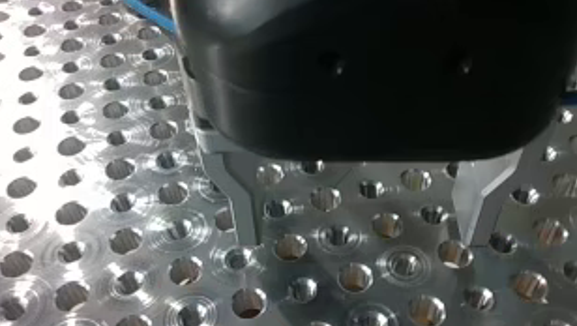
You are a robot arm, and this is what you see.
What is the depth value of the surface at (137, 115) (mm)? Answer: 195 millimeters
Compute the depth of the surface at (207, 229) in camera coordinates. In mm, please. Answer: 160 millimeters
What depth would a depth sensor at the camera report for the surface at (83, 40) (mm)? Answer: 227 millimeters
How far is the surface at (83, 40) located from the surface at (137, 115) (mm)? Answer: 53 millimeters
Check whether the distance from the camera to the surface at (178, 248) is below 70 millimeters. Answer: No
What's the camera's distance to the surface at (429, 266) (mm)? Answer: 148 millimeters
